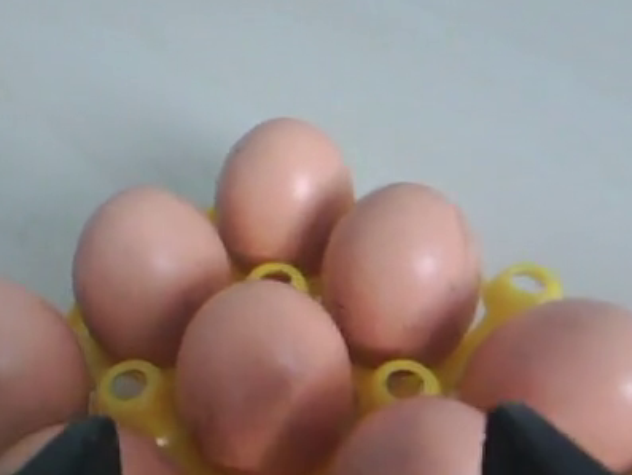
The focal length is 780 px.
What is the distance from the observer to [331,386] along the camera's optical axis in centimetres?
17.7

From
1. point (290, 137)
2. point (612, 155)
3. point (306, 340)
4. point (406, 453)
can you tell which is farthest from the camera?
point (612, 155)

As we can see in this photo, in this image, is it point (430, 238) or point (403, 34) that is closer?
point (430, 238)

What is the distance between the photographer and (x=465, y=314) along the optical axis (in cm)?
19.7

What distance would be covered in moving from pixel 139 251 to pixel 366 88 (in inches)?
7.43

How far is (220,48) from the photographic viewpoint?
39.0 cm

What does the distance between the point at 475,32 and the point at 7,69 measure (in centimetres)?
23.1

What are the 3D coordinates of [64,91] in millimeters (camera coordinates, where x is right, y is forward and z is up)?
(-120, 373, 69)

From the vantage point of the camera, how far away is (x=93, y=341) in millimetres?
210

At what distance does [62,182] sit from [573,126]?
0.696 ft

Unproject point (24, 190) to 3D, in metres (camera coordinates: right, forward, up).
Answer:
(-0.121, 0.323, 0.019)

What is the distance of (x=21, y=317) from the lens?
186 mm

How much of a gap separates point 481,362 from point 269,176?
75 mm

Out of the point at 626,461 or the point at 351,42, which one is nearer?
the point at 626,461

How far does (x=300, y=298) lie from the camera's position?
7.09 inches

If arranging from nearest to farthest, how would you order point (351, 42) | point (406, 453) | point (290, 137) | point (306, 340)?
1. point (406, 453)
2. point (306, 340)
3. point (290, 137)
4. point (351, 42)

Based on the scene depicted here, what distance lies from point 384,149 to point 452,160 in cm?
2.8

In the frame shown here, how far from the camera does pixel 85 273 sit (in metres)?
0.201

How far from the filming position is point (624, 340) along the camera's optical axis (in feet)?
0.543

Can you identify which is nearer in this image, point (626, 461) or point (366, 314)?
point (626, 461)

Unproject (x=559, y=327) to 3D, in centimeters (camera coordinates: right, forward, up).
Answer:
(5.2, 17.1, -1.9)

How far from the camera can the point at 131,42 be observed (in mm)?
400

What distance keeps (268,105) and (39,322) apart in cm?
18.7
